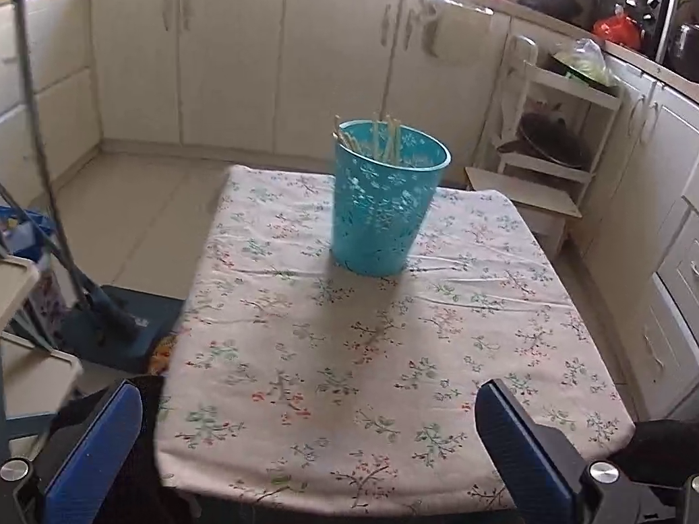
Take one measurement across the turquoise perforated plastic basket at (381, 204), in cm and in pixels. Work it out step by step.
Actual size: about 11.1 cm
Edge pixels: (334, 199), (430, 202)
Size in the image = sqrt((430 - 334)^2 + (202 - 199)^2) = 96 px
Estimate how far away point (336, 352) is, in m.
0.420
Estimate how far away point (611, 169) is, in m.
1.054
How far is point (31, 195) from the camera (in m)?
1.174
